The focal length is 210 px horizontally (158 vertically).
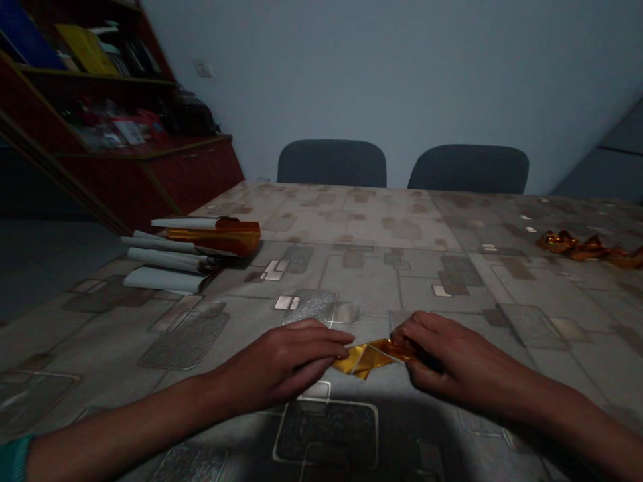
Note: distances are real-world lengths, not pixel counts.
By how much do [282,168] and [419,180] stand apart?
19.57 inches

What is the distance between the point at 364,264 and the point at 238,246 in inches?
9.31

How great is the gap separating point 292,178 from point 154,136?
1294 millimetres

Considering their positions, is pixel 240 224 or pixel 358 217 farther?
pixel 358 217

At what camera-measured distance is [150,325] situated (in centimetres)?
30.8

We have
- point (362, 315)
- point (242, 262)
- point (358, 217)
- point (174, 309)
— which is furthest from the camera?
point (358, 217)

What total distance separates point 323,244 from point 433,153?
1.880 ft

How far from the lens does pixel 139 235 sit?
0.366 meters

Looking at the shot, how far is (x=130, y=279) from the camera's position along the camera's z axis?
14.87 inches

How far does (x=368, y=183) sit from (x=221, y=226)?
0.510 metres

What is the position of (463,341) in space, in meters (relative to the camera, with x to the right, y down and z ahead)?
(0.140, 0.133, 0.195)

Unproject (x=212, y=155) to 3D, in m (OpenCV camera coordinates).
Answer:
(-0.685, -0.728, 1.440)

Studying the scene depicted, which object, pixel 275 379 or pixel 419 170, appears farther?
pixel 419 170

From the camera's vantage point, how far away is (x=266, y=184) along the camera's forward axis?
29.74 inches

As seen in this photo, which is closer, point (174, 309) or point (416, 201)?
point (174, 309)

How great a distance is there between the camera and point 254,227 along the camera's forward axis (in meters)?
0.419

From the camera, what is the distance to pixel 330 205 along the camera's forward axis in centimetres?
59.5

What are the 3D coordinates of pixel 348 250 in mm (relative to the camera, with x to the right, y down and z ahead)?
(55, 25, 418)

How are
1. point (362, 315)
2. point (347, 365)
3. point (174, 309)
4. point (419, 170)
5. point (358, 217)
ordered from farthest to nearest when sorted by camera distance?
point (419, 170), point (358, 217), point (174, 309), point (362, 315), point (347, 365)

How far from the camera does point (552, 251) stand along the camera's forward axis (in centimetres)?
37.8

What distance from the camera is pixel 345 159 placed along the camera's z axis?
2.270 ft

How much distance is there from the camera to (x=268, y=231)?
1.627 ft

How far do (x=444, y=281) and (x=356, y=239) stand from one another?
198mm
